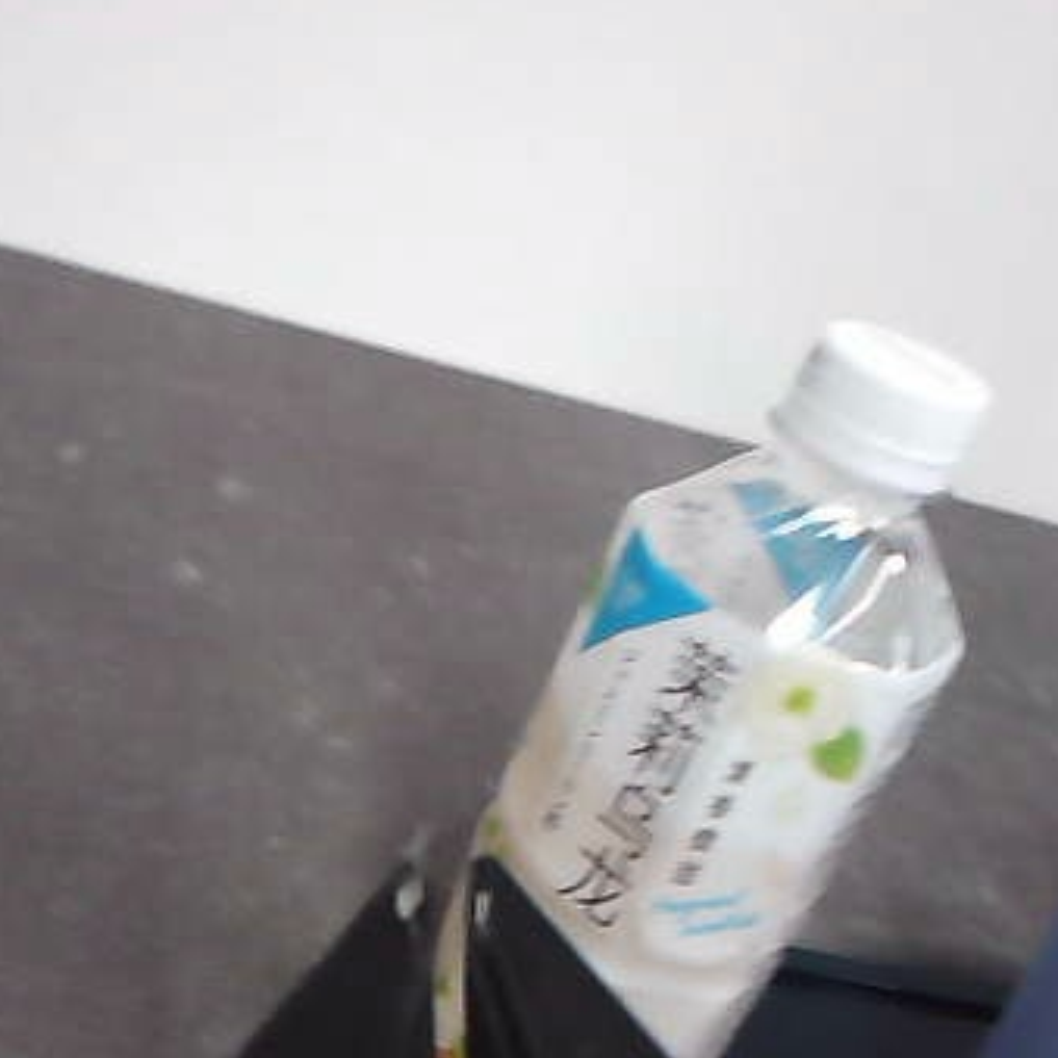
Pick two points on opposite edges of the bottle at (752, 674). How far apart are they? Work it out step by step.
Physical span ≈ 6.0 cm
Endpoints: (597, 581), (894, 760)
Span in pixels = √((894 − 597)² + (760 − 581)²) = 347 px
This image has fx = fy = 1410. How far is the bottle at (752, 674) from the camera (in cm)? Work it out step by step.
Depth = focal length × physical span / span in pixels = 1410 × 6.0 / 347 = 24.4 cm
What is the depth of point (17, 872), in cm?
37.0
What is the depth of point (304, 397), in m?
0.67
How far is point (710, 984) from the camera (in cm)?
26.6
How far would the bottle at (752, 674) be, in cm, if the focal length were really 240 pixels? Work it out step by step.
Depth = focal length × physical span / span in pixels = 240 × 6.0 / 347 = 4.1 cm
